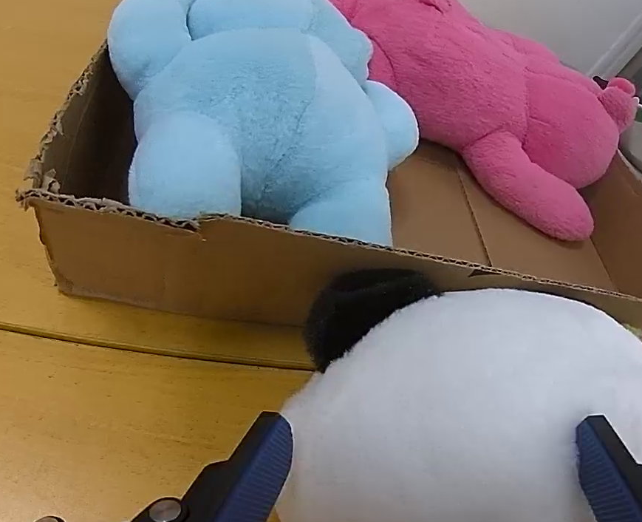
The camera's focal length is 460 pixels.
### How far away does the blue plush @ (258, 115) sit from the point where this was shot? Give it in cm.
16.6 centimeters

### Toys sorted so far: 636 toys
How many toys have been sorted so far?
636 toys have been sorted so far.

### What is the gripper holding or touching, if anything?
The white plush with a black ear is between the gripper's fingers, and it looks like they are touching it.

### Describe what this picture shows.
A blue plush toy and a pink plush toy lie in an open cardboard box on a wooden surface, with a white plush with a black ear in front of it between the gripper's fingers.

